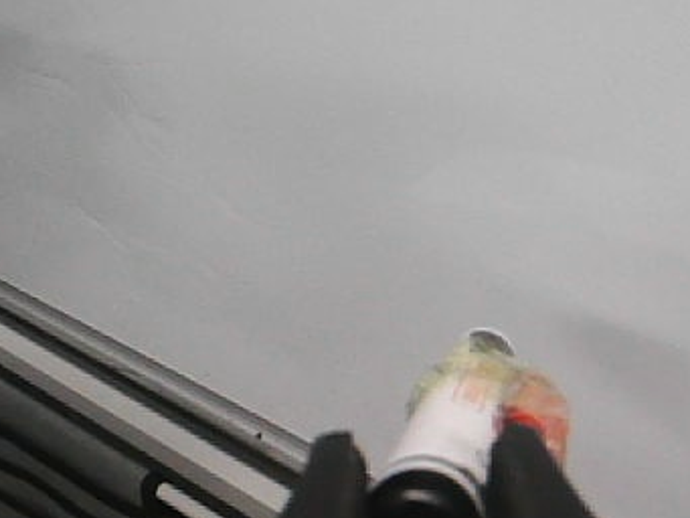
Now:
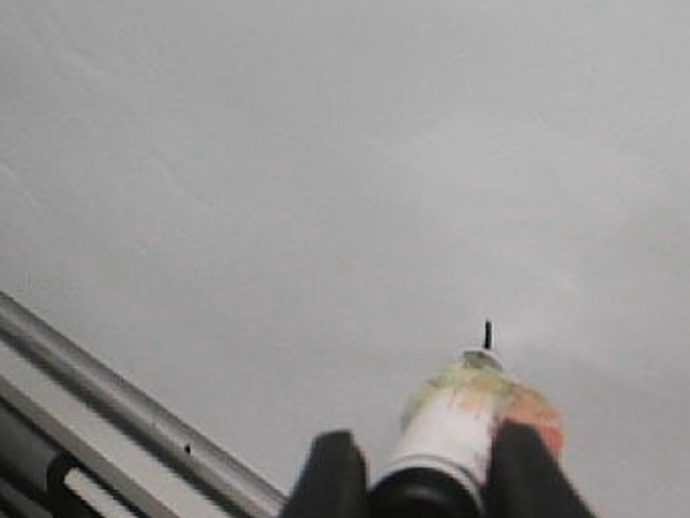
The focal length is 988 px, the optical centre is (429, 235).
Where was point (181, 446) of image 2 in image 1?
[253, 434]
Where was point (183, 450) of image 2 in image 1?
[255, 437]
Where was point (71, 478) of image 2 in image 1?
[162, 491]
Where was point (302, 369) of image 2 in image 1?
[345, 343]
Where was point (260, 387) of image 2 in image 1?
[313, 367]
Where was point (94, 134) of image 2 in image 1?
[161, 176]
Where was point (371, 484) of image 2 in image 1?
on the gripper
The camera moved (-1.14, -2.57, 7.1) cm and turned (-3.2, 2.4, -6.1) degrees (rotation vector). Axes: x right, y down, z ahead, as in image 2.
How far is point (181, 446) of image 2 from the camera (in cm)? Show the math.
Match in image 1: (253, 434)
Lens distortion: small
With the camera's turn undone = (253, 434) rotated by (3.2, -2.4, 6.1) degrees = (195, 357)
Disparity in y = 357 - 446 = -89 px
Pixels from centre = 357 - 235 = 122 px
Depth = (focal length × move down - pixels from centre × move ahead) / disparity = (988 × (-2.57) - 122 × 7.1) / (-89) = (-2539.16 - 866.2) / (-89) = -3405.36 / (-89) = 38.3 cm
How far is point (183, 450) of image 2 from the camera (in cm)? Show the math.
Match in image 1: (255, 437)
Lens distortion: small
With the camera's turn undone = (255, 437) rotated by (3.2, -2.4, 6.1) degrees = (196, 360)
Disparity in y = 360 - 450 = -90 px
Pixels from centre = 360 - 235 = 125 px
Depth = (focal length × move down - pixels from centre × move ahead) / disparity = (988 × (-2.57) - 125 × 7.1) / (-90) = (-2539.16 - 887.5) / (-90) = -3426.66 / (-90) = 38.1 cm
